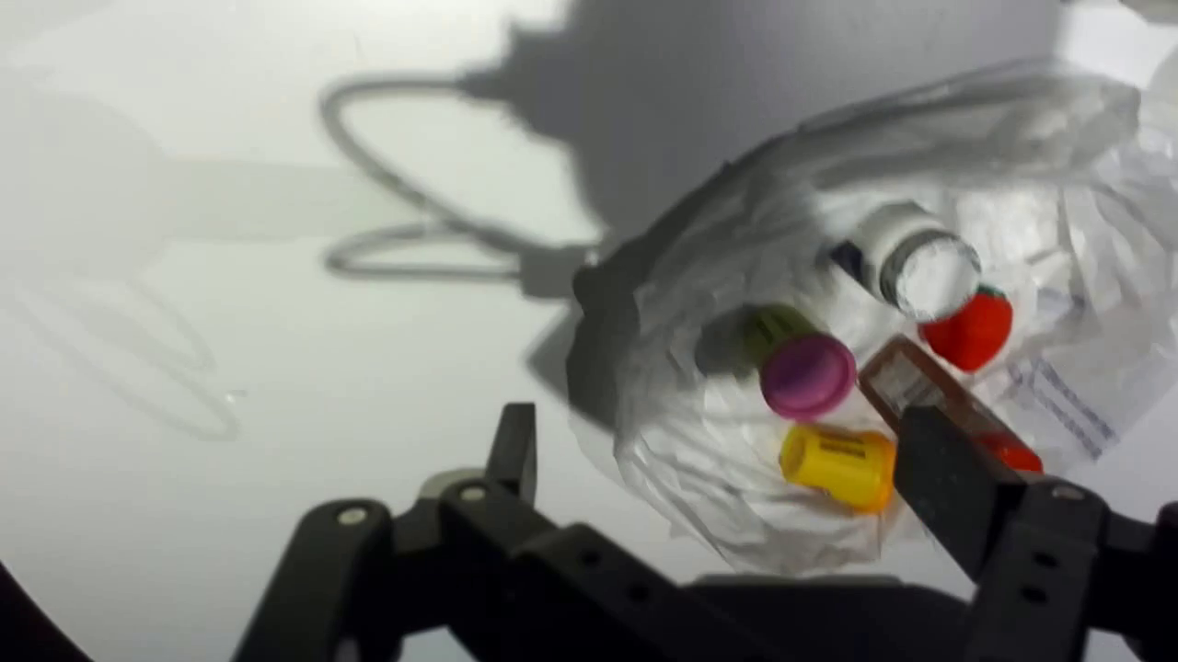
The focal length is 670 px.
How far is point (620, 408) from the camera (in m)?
0.388
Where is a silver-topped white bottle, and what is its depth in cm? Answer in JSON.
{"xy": [921, 267], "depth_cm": 30.1}
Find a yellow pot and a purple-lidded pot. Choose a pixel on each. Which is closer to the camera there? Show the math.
Yellow pot: pixel (838, 463), depth ≈ 40.8 cm
Purple-lidded pot: pixel (807, 374), depth ≈ 35.7 cm
Depths: 35.7 < 40.8
Answer: purple-lidded pot
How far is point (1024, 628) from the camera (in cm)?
7.7
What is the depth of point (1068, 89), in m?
0.345
